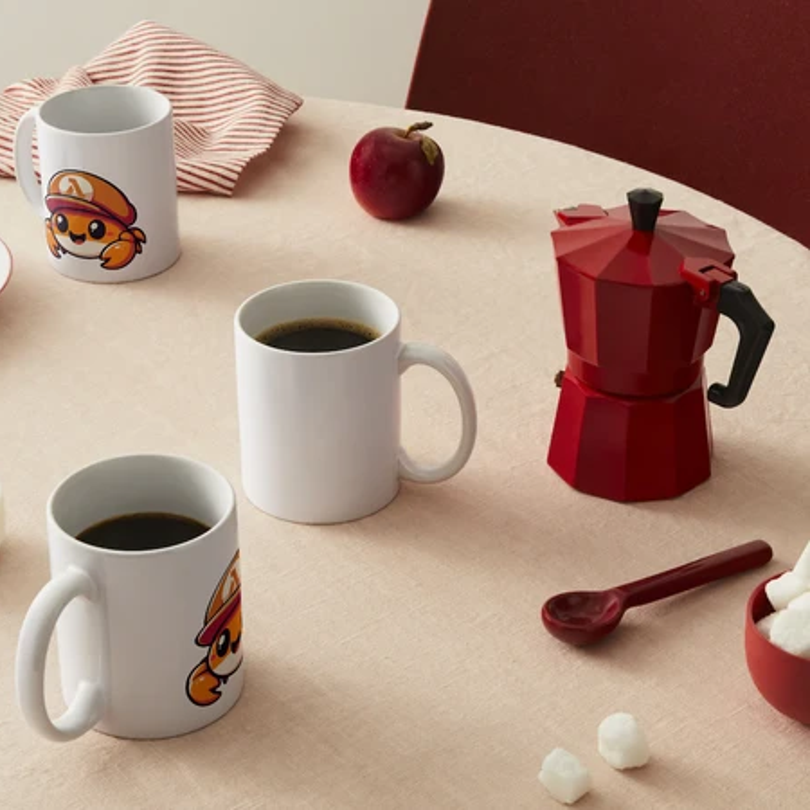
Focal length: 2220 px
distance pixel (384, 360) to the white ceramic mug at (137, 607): 20.5 cm.
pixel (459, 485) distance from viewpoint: 111.8 cm.
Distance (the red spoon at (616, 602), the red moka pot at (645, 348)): 13.0 cm.
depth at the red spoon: 100.4 cm.
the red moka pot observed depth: 105.7 cm.
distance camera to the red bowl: 93.1 cm.
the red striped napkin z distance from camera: 159.1 cm.
